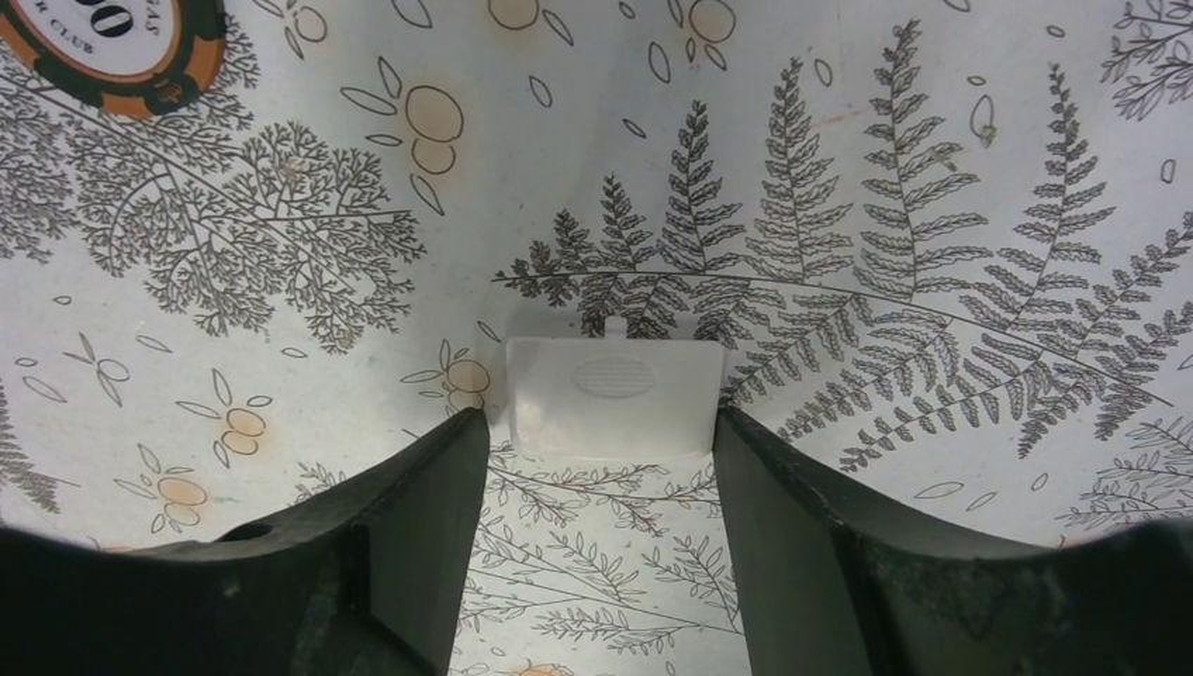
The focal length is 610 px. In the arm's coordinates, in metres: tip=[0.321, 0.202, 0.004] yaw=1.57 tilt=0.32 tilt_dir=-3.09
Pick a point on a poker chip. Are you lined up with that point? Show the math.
Poker chip: at (130, 52)
Going straight down, the gripper lands at: (598, 419)
Offset right in the picture ~ -0.080 m
Offset up in the picture ~ 0.083 m
Picture right, in the arm's axes = (cos(yaw), sin(yaw)) = (cos(1.57), sin(1.57)) = (0.001, 1.000)
Picture up, in the arm's axes = (-sin(yaw), cos(yaw)) = (-1.000, 0.001)
Move = offset right * picture right + offset up * picture up = -0.080 * (0.001, 1.000) + 0.083 * (-1.000, 0.001) = (-0.083, -0.080) m
Goal = tip + move = (0.321, 0.202) + (-0.083, -0.080) = (0.238, 0.122) m
Distance to move = sqrt((-0.083)**2 + (-0.080)**2) = 0.115 m
Lined up (within 0.02 m)? 0.115 >= 0.02, so no
